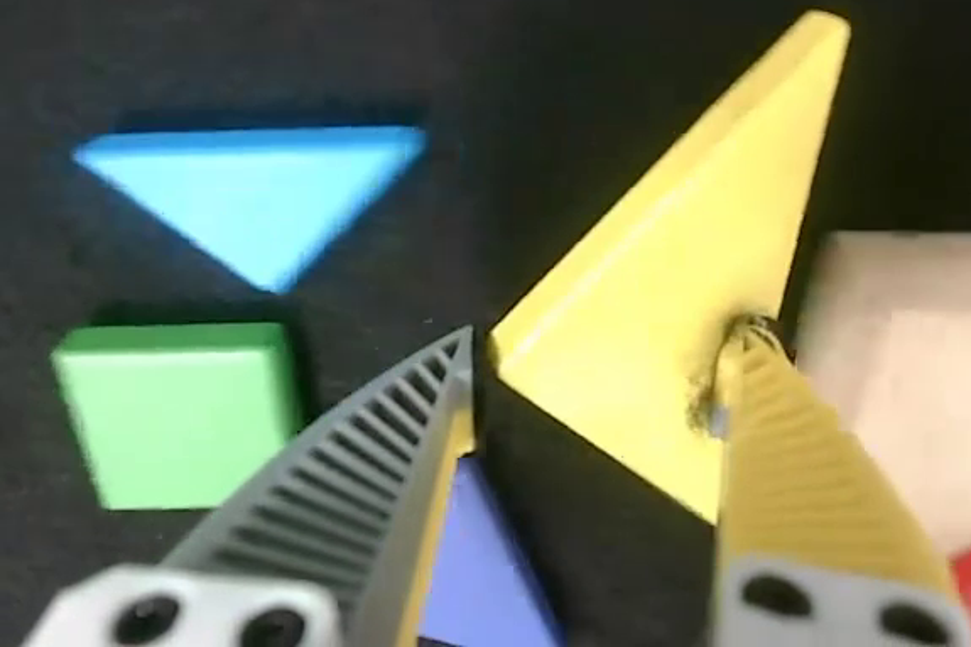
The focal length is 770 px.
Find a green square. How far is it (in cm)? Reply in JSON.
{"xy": [181, 409], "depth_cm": 12.2}
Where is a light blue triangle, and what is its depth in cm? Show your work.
Location: (260, 198)
Endpoints: (248, 131), (252, 283)
Apparent size = sqrt((252 - 248)^2 + (283 - 131)^2) = 152 px
True size ≈ 2.4 cm
Depth = focal length * true size / apparent size = 770 * 2.4 / 152 = 12.2 cm
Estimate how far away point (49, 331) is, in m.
0.12
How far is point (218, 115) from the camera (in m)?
0.11
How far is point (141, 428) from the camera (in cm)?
12.3
